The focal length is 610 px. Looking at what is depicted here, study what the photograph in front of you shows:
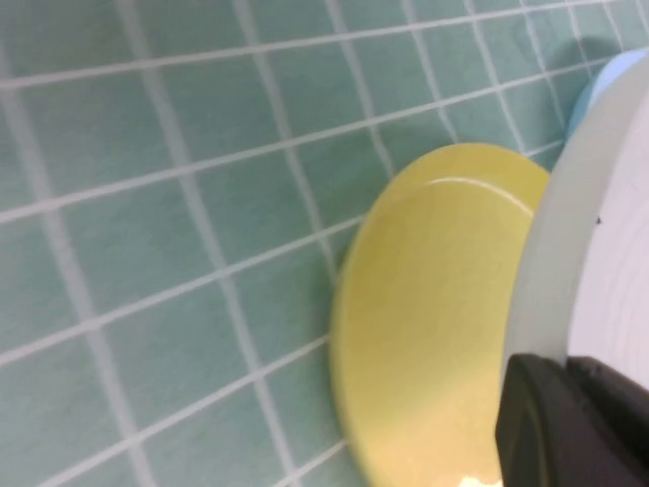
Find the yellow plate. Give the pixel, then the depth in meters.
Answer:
(427, 326), 0.291 meters

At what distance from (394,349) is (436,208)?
7.4 cm

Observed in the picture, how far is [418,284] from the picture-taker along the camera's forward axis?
291 mm

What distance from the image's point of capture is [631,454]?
8.2cm

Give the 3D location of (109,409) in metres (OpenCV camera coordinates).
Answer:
(-0.069, 0.052, 0.206)

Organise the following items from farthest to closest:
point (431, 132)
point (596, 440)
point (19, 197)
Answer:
point (431, 132)
point (19, 197)
point (596, 440)

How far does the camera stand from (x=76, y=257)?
0.681ft

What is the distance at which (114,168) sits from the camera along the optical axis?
0.716 feet

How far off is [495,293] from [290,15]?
17.0 centimetres

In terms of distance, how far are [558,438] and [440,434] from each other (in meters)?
0.21

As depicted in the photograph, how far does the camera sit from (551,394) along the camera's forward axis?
0.10 meters

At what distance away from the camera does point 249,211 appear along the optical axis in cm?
24.7

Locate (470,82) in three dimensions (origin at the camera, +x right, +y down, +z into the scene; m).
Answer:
(0.080, -0.090, 0.327)

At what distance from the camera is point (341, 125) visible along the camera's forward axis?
0.910ft

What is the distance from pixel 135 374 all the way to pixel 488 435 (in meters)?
0.18

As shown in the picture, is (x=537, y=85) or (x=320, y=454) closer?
(x=320, y=454)

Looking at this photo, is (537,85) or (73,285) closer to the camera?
(73,285)

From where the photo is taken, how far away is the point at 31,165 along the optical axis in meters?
0.20
